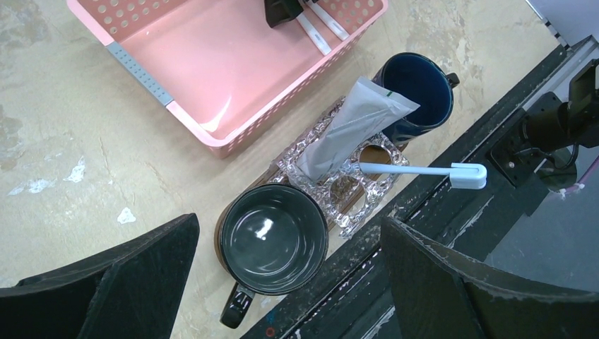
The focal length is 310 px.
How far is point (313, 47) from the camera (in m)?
0.435
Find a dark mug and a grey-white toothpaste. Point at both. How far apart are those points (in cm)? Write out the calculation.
Dark mug: pixel (272, 240), depth ≈ 32.5 cm
Grey-white toothpaste: pixel (353, 127), depth ≈ 20.8 cm
Offset in the image plane ≈ 12.4 cm
Depth offset = 32.5 − 20.8 = 11.7 cm
Total distance = √(offset in the image plane² + depth offset²) = √(12.4² + 11.7²) = 17.0 cm
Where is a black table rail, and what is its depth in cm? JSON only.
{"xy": [452, 212], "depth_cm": 42.6}
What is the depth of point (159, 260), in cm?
10.7
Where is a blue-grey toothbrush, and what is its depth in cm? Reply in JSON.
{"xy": [417, 169], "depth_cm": 27.7}
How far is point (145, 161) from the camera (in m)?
0.346
